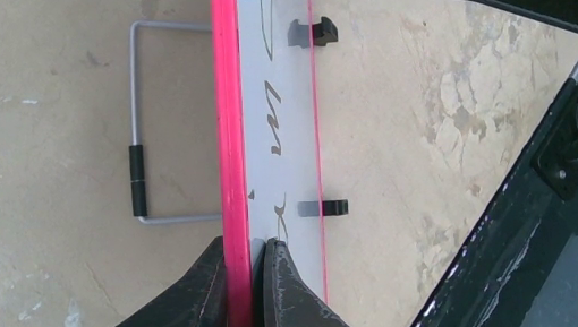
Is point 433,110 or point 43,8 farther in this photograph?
point 433,110

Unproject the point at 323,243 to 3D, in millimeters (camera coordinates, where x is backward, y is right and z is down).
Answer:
(-422, 29, 70)

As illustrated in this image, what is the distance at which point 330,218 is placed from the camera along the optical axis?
0.44 meters

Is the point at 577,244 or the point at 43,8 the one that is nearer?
the point at 43,8

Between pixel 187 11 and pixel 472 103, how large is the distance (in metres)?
0.31

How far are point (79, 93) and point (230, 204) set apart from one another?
0.28 m

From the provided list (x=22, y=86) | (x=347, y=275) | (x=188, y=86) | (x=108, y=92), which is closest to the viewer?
(x=22, y=86)

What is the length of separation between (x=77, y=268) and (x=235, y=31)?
285mm

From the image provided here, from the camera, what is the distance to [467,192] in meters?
0.51

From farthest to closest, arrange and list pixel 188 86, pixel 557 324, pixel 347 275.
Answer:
1. pixel 557 324
2. pixel 347 275
3. pixel 188 86

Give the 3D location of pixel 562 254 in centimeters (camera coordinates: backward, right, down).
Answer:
(-56.0, 31.3, 10.4)

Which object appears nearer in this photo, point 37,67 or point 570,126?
point 37,67

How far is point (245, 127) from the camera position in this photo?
12.0 cm

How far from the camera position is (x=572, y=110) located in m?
0.57

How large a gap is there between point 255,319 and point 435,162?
416mm

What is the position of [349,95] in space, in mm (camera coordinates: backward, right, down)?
(-451, 55, -62)

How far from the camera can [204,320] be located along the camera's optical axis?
86 millimetres

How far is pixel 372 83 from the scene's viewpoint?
0.46m

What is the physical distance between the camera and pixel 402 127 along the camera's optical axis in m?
0.48

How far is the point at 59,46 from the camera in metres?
0.34

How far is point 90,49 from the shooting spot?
0.35 metres

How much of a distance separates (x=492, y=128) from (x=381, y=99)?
14.9 cm

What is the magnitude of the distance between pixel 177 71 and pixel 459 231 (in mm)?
323
